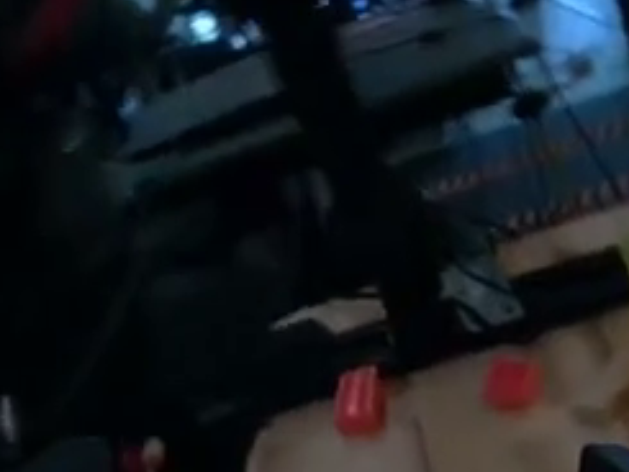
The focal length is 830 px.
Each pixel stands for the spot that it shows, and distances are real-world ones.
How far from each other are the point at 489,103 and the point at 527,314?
0.405m

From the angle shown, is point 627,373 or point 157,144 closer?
point 627,373

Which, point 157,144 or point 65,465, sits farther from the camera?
point 157,144

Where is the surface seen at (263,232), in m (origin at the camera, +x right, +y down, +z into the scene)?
(-0.067, -0.003, 1.091)

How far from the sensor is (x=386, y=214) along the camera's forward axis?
65.7 cm

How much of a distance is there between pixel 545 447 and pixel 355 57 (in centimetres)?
75.5

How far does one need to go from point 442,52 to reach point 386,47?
135 mm

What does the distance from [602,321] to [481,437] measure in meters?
0.160

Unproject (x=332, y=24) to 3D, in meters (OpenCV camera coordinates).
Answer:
(0.011, -0.141, 0.582)

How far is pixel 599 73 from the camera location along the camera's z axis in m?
3.983

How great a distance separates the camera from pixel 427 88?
3.353 feet

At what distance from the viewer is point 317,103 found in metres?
0.603

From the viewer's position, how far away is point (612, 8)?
4.300 metres

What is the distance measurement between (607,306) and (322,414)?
0.256 metres

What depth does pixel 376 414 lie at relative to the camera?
2.203ft

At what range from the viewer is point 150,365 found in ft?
0.993

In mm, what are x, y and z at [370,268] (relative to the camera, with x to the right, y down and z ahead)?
(45, 27, 685)

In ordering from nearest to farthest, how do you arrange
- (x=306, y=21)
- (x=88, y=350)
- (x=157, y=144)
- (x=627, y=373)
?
(x=88, y=350) → (x=306, y=21) → (x=627, y=373) → (x=157, y=144)

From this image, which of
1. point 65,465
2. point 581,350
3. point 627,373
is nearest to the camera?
point 65,465

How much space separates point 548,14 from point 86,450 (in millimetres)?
4721

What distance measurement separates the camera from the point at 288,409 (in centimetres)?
73.9

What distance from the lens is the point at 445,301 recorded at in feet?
2.442
